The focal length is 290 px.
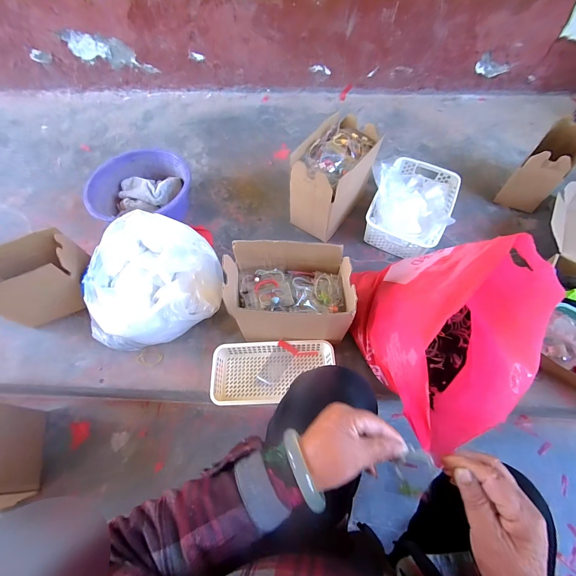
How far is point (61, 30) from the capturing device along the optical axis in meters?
1.056

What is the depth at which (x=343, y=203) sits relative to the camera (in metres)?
0.753

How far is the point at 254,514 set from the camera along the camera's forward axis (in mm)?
264

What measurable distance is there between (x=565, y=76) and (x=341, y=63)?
91.1 cm

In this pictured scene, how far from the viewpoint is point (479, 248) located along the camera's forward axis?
0.509 meters

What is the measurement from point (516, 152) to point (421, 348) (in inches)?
43.16

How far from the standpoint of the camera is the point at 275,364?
0.674 meters

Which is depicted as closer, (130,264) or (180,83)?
(130,264)

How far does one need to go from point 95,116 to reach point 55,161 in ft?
0.918

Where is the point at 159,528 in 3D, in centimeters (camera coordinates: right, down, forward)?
(-12.0, 22.5, 27.2)

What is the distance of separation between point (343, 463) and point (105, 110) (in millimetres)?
1504

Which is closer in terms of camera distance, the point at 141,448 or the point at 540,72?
the point at 141,448

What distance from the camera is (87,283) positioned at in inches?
25.17

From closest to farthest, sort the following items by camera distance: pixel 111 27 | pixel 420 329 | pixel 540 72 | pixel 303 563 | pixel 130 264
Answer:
pixel 303 563
pixel 420 329
pixel 130 264
pixel 111 27
pixel 540 72

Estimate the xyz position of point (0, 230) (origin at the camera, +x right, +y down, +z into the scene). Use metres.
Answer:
(-0.877, -0.174, 0.887)

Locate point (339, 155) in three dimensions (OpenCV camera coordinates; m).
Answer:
(0.128, -0.327, 0.719)

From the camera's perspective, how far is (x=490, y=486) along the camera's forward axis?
27.0 centimetres

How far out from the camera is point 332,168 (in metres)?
0.696

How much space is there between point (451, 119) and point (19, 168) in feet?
5.287

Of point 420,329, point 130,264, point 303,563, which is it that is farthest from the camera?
point 130,264

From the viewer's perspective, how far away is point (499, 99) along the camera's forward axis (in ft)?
3.927

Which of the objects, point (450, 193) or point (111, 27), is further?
point (111, 27)

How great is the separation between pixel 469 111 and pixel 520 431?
1.180m
